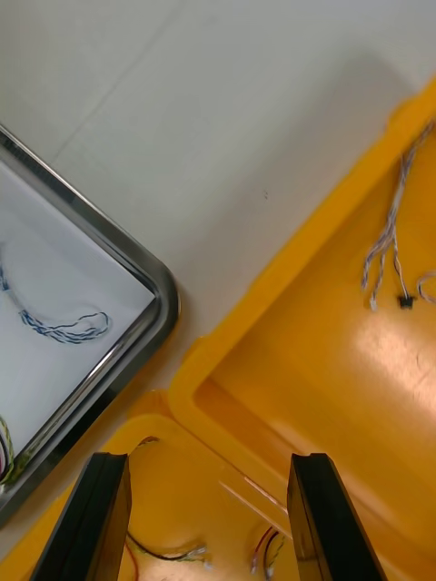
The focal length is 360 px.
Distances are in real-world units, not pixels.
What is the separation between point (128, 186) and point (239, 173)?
86 mm

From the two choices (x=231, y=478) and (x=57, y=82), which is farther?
(x=57, y=82)

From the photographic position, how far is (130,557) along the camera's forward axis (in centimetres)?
30.0

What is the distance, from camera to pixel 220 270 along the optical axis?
11.21 inches

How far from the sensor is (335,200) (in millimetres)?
218

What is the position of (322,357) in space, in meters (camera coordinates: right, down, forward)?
(0.091, 0.055, 0.293)

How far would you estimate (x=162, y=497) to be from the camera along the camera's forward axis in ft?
0.977

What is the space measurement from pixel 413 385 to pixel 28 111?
376 millimetres

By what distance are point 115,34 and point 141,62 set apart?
0.087ft

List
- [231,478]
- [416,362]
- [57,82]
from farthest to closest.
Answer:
[416,362], [57,82], [231,478]

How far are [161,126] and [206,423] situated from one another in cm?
21.7

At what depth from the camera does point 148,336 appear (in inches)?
10.42

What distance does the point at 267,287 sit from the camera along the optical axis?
220 millimetres

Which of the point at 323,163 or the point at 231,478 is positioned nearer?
the point at 231,478

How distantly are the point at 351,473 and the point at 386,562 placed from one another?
0.067 m

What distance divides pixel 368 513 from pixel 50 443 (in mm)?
270

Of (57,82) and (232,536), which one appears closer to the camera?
(57,82)

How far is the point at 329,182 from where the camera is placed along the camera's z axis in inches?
11.15

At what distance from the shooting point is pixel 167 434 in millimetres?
226

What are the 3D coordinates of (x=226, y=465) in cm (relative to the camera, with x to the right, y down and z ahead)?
(1.1, 11.3, 23.0)

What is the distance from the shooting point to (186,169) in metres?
0.276

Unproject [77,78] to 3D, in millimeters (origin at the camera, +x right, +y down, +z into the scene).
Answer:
(-99, -158, 265)

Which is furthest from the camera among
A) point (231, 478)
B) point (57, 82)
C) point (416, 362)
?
point (416, 362)
